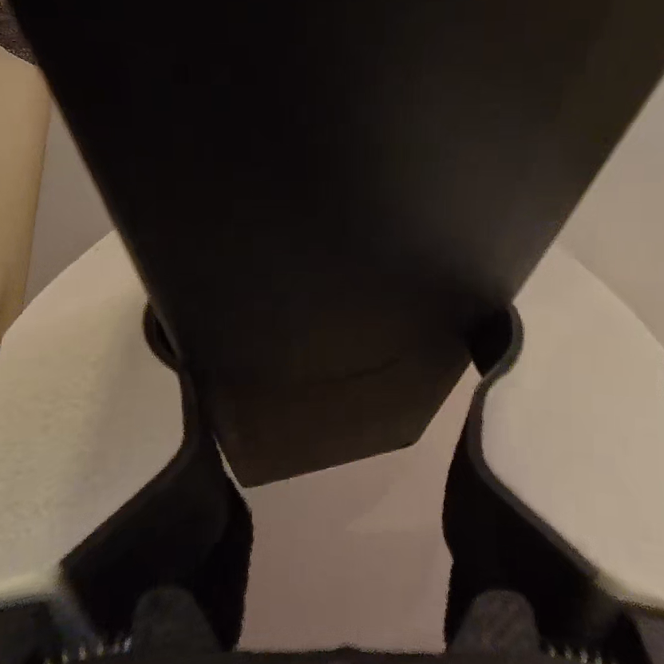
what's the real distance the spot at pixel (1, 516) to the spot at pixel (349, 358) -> about 0.048 metres
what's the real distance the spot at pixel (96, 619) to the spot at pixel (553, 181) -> about 0.066 metres
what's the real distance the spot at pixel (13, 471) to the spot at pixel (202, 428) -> about 0.021 metres
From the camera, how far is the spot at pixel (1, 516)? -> about 0.069 metres
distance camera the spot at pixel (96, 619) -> about 0.069 metres
